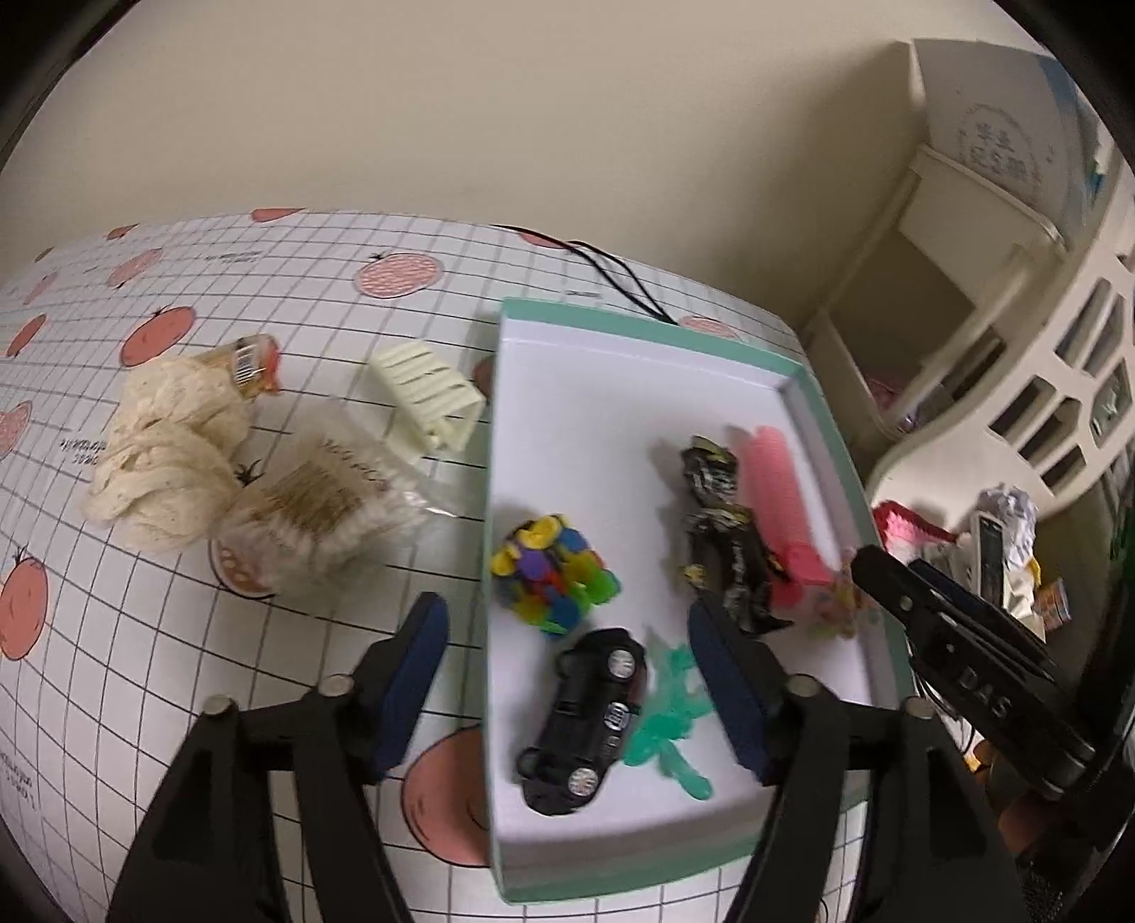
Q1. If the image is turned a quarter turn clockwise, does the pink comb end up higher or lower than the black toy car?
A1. lower

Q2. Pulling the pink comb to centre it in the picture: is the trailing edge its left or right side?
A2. right

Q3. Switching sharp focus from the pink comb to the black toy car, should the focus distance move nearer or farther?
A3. nearer

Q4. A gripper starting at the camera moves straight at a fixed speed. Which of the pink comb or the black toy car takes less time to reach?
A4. the black toy car

